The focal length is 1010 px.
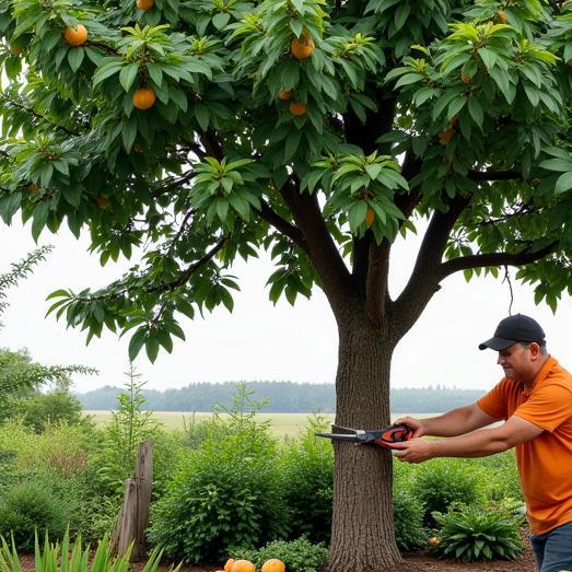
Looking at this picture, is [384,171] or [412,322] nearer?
[384,171]

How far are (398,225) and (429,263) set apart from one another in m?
1.96

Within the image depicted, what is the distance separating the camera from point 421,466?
947 cm

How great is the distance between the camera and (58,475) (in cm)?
1136

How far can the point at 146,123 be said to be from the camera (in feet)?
17.9

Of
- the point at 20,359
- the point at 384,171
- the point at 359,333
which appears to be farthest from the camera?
the point at 20,359

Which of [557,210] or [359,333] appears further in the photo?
[359,333]

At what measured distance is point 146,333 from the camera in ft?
24.0

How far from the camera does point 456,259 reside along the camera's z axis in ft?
23.5

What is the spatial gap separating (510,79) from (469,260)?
251 centimetres

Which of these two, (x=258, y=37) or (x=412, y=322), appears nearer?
(x=258, y=37)

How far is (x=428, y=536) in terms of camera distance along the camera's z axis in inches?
328

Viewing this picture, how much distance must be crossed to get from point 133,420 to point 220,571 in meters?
4.38

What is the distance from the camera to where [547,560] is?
5.54 meters

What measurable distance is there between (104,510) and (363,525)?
13.3ft

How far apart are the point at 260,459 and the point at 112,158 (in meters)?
3.02

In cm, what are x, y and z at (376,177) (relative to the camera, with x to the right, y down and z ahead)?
(45, -54, 501)

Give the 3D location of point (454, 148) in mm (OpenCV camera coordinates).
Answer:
(924, -755, 5445)

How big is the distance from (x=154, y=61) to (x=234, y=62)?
75cm

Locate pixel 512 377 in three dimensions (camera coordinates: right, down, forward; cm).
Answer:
(127, 52, 567)

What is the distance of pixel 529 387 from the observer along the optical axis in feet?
18.5

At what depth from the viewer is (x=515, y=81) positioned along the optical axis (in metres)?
4.79

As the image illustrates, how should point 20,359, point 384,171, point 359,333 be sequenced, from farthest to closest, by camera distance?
point 20,359, point 359,333, point 384,171
